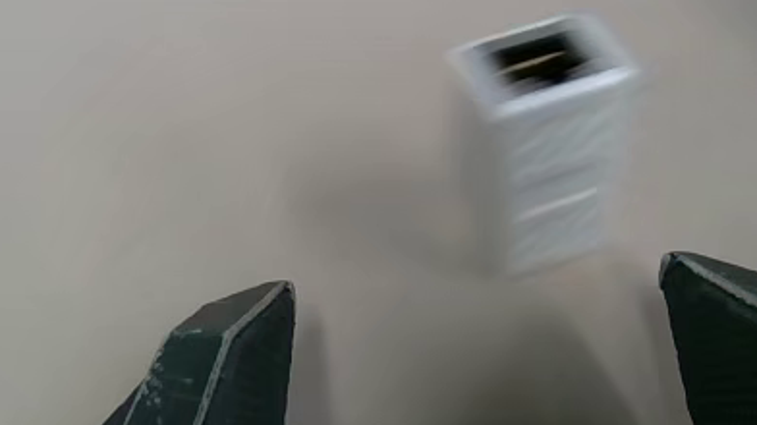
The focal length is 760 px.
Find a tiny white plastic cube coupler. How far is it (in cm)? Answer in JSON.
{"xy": [545, 140], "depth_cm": 9.9}
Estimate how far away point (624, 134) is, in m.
0.103
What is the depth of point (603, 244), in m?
0.118
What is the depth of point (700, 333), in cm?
9.0
